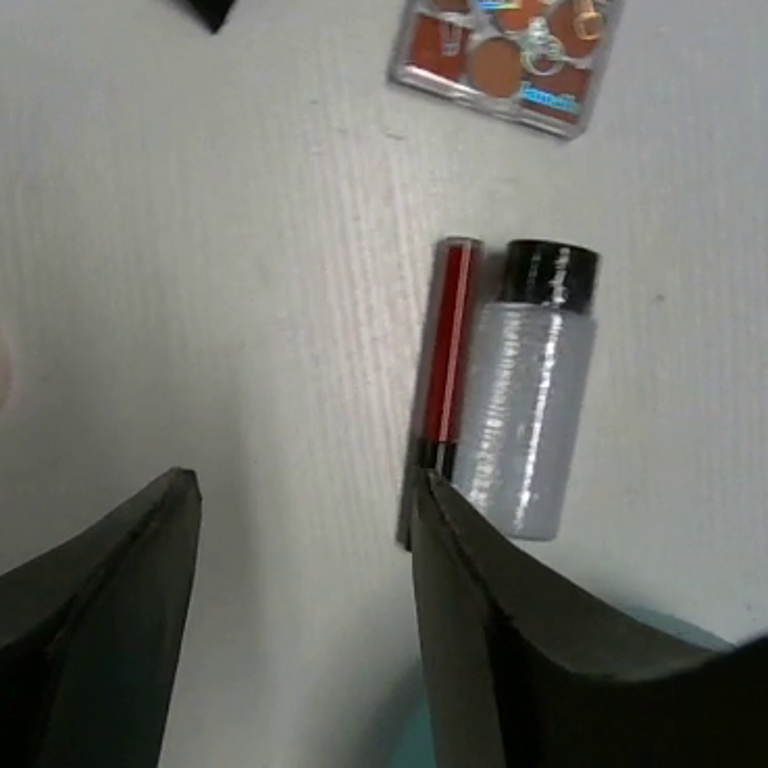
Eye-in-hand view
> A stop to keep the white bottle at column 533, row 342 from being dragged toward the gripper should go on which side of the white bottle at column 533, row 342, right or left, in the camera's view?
left
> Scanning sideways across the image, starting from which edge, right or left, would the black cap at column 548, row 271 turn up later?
left
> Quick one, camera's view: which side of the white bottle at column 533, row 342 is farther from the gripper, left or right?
right
